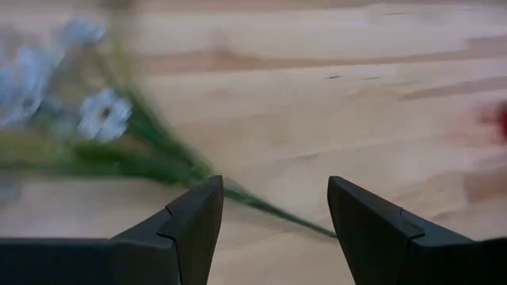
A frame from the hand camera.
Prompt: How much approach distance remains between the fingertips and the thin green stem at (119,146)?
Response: 8.9 cm

